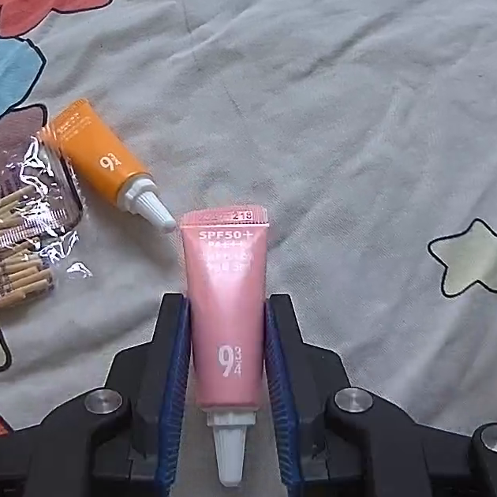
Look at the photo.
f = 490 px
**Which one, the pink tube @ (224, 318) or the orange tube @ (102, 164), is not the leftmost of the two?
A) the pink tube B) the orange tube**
A

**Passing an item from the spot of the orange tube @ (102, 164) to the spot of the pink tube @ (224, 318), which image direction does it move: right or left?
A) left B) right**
B

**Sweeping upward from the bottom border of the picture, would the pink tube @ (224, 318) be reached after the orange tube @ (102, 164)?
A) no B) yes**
A

